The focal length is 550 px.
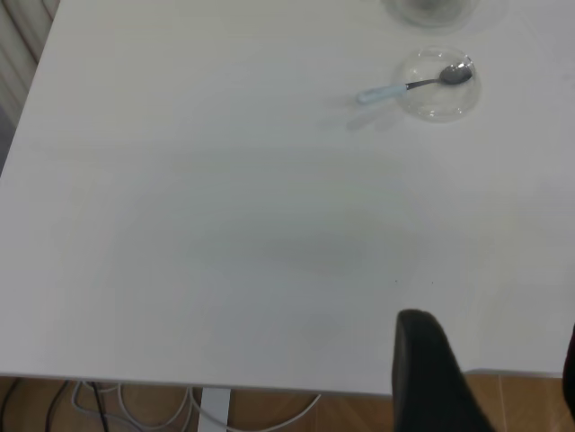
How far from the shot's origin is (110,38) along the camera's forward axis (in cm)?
60.7

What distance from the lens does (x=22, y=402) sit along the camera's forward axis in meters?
1.21

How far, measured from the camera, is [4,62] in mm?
647

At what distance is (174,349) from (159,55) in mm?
319

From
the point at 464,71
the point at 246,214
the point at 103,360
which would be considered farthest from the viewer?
the point at 464,71

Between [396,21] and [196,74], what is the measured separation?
22.7cm

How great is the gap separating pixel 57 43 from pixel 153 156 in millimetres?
186

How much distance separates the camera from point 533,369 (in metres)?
0.45

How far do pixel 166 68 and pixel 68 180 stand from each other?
15.7 cm

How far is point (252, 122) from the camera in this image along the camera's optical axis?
0.56 meters

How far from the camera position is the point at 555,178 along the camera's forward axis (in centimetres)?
52.2

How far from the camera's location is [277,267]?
1.609 ft

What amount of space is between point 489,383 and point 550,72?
0.76 m

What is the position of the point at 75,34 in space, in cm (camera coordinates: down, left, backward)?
(-20.6, 23.8, -60.9)

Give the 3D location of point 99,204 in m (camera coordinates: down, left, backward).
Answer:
(-0.017, 0.182, -0.520)

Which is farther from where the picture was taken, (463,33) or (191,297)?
(463,33)

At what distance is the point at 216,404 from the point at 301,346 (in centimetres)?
76.0

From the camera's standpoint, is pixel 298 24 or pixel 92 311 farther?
pixel 298 24

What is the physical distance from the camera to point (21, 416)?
1.20 metres

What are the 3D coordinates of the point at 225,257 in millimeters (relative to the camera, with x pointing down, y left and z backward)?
(32, 61, -495)

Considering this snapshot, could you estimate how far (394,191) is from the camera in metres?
0.52

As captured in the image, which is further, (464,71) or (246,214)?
(464,71)

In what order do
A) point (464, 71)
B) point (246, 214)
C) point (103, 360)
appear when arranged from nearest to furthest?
1. point (103, 360)
2. point (246, 214)
3. point (464, 71)
